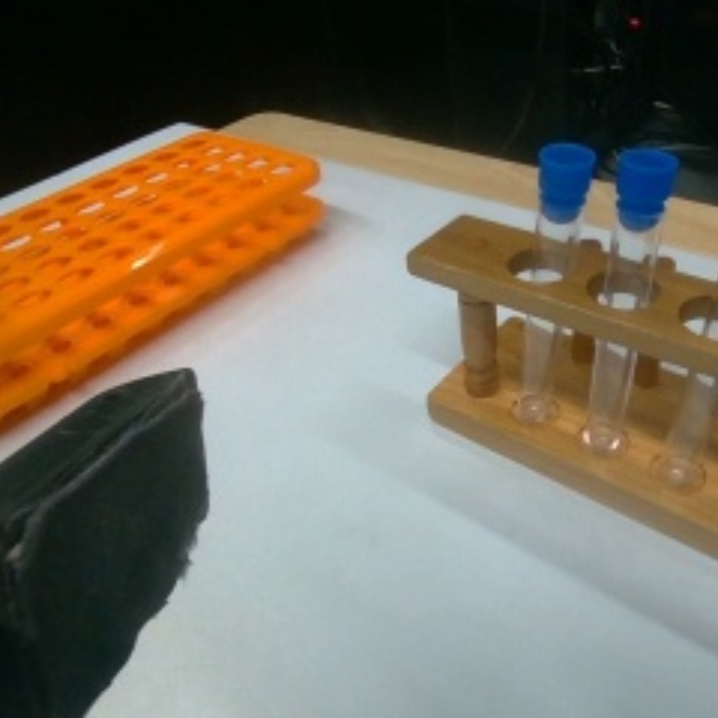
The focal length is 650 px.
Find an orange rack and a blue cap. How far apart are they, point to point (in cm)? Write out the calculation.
Orange rack: at (82, 270), depth ≈ 32.3 cm
Blue cap: at (566, 160), depth ≈ 19.4 cm
Difference across the image ≈ 22.0 cm
Depth difference = 32.3 - 19.4 = 12.9 cm
Straight-line distance = √(difference across the image² + depth difference²) = √(22.0² + 12.9²) = 25.5 cm
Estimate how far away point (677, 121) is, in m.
2.069
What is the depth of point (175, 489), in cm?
7.7
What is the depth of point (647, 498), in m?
0.228
